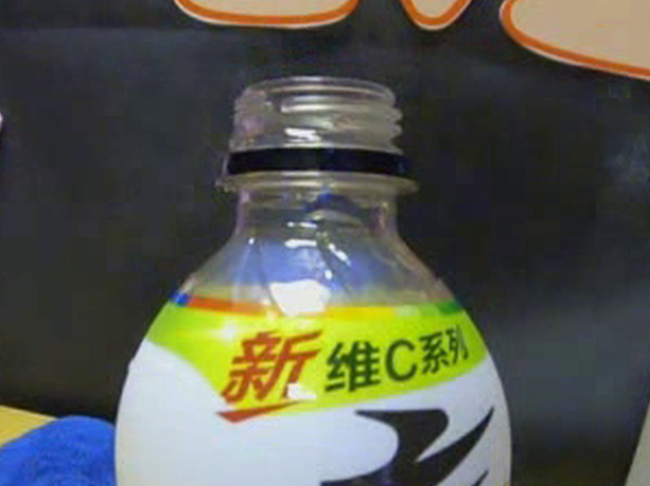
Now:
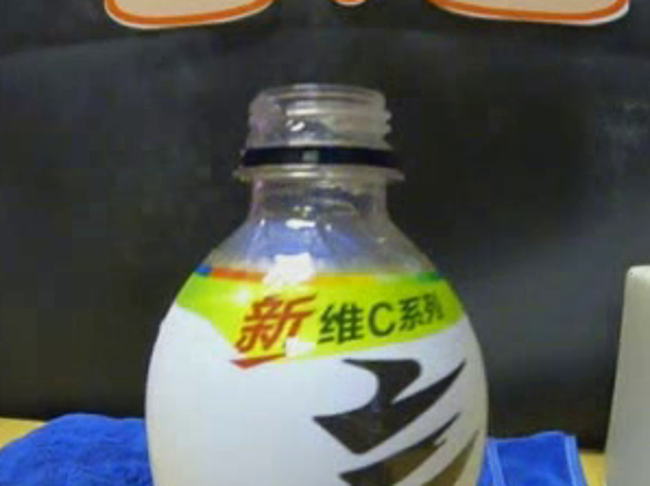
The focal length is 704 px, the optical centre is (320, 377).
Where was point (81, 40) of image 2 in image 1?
[140, 25]
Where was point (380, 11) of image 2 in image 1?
[458, 40]
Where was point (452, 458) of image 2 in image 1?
moved
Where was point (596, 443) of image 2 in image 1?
out of view
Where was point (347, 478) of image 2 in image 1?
moved
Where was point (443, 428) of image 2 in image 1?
moved
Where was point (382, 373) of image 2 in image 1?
moved
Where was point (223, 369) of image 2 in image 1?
moved
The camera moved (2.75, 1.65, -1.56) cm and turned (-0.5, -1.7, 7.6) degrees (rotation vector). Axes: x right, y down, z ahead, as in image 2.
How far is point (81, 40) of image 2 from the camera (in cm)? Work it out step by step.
Same point in image 1: (140, 25)
Lens distortion: too large to triangulate
Estimated depth ~ 43.8 cm
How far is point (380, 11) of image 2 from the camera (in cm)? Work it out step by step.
Same point in image 1: (458, 40)
Lens distortion: too large to triangulate
Estimated depth ~ 41.8 cm
